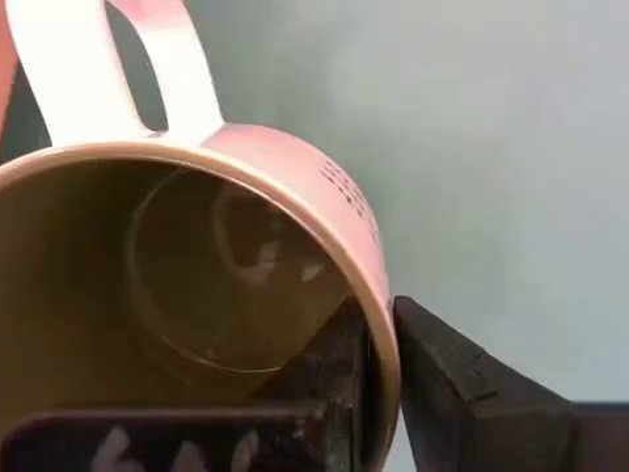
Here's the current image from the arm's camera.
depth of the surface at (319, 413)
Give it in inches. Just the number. 1.4
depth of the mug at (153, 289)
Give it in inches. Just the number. 5.6
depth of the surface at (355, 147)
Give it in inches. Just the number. 6.4
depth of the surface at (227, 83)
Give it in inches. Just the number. 6.2
